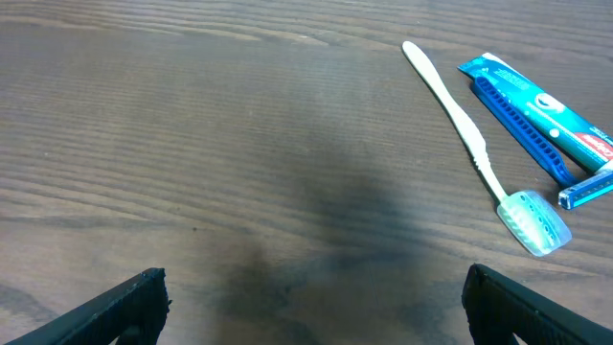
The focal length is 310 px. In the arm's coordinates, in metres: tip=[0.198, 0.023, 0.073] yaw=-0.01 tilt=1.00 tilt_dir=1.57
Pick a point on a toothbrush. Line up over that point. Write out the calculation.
Toothbrush: at (529, 216)
Going straight down, the gripper lands at: (307, 316)
Gap right in the picture ≈ 0.128 m
Gap up in the picture ≈ 0.052 m
Picture right, in the arm's axes = (cos(yaw), sin(yaw)) = (cos(-0.01), sin(-0.01)) = (1.000, -0.010)
Picture up, in the arm's axes = (-sin(yaw), cos(yaw)) = (0.010, 1.000)
Move = gap right × picture right + gap up × picture up = 0.128 × (1.000, -0.010) + 0.052 × (0.010, 1.000) = (0.129, 0.051) m
Goal = tip + move = (0.198, 0.023) + (0.129, 0.051) = (0.327, 0.074) m
Distance to move = √(0.129² + 0.051²) = 0.139 m
Lined up before moving (within 0.02 m)? 0.139 ≥ 0.02, so no
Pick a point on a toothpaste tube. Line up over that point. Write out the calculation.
Toothpaste tube: at (581, 140)
Going straight down, the gripper lands at: (307, 316)
Gap right in the picture ≈ 0.177 m
Gap up in the picture ≈ 0.103 m
Picture right, in the arm's axes = (cos(yaw), sin(yaw)) = (cos(-0.01), sin(-0.01)) = (1.000, -0.010)
Picture up, in the arm's axes = (-sin(yaw), cos(yaw)) = (0.010, 1.000)
Move = gap right × picture right + gap up × picture up = 0.177 × (1.000, -0.010) + 0.103 × (0.010, 1.000) = (0.178, 0.101) m
Goal = tip + move = (0.198, 0.023) + (0.178, 0.101) = (0.376, 0.124) m
Distance to move = √(0.178² + 0.101²) = 0.205 m
Lined up before moving (within 0.02 m)? 0.205 ≥ 0.02, so no
